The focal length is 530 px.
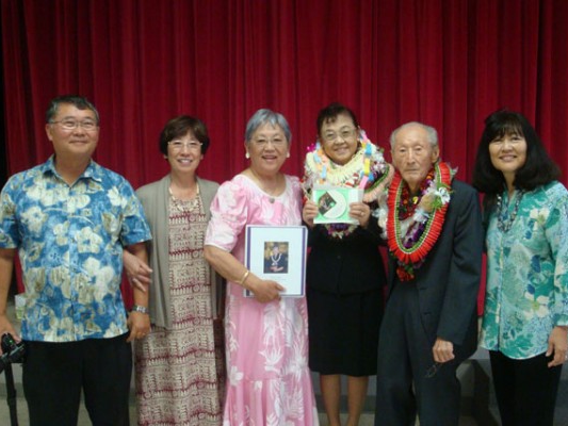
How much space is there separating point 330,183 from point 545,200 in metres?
0.82

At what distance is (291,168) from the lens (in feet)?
12.5

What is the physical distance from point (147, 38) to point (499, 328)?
121 inches

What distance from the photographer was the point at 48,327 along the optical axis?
6.57ft

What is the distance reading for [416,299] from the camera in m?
2.08

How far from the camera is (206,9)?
377 centimetres

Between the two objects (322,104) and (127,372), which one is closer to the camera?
(127,372)

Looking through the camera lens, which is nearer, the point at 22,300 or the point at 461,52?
the point at 22,300

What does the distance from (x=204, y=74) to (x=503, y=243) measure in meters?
2.53

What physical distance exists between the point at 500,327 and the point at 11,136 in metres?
3.64

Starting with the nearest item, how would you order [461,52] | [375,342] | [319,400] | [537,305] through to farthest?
[537,305] → [375,342] → [319,400] → [461,52]

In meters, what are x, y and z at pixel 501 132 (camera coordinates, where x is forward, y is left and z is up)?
(2.05, -0.84, 0.31)

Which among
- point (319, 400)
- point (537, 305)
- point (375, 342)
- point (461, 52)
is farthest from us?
point (461, 52)

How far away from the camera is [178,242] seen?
7.46 feet

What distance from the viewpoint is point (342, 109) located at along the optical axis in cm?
234

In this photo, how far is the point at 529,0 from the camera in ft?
11.8

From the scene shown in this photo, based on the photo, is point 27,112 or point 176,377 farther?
point 27,112

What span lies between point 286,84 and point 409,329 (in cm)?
218

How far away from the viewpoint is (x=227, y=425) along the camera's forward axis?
230 centimetres

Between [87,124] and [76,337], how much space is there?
2.68 feet

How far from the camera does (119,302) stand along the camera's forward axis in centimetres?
213

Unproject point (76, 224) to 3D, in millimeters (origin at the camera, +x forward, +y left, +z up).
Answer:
(1984, 781, -42)

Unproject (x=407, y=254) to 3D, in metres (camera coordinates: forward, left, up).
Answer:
(2.02, -0.47, -0.16)
